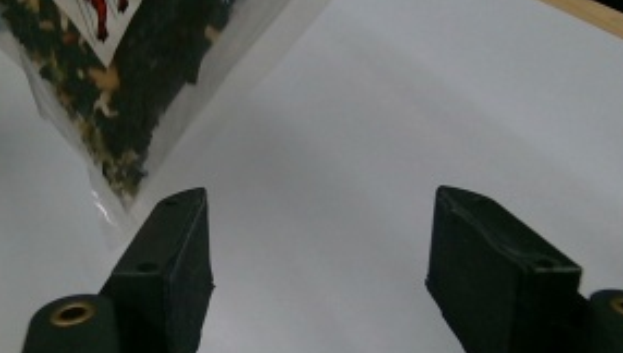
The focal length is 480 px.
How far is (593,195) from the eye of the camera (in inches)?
11.65

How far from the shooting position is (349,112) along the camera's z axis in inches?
13.90

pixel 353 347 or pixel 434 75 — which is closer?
pixel 353 347

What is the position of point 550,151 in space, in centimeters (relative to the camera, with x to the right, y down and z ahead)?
(15.7, -1.6, 32.3)

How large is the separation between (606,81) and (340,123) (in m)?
0.205

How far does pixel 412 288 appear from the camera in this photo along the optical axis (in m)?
0.254

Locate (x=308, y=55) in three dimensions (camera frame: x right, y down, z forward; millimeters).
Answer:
(-3, -102, 402)

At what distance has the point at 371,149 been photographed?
0.327 m

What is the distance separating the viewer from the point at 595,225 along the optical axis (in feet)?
0.921

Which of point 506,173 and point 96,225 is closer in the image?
point 96,225

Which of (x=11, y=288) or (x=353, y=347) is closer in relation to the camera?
(x=353, y=347)

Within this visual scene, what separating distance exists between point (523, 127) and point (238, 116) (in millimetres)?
202

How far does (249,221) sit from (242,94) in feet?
0.404

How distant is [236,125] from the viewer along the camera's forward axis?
344 mm

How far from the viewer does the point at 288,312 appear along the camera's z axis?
0.801 ft

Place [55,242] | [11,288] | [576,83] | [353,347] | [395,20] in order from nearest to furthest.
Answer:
[353,347] < [11,288] < [55,242] < [576,83] < [395,20]

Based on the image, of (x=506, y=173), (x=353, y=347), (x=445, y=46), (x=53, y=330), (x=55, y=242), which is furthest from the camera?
(x=445, y=46)

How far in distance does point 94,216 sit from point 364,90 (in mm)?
215

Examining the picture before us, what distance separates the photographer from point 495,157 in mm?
319

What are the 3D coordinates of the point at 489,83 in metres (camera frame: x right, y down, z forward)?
(0.135, -0.071, 0.373)

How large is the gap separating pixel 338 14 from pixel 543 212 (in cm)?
26.1

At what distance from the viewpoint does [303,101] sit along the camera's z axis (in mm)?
363

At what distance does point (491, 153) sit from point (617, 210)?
0.255ft
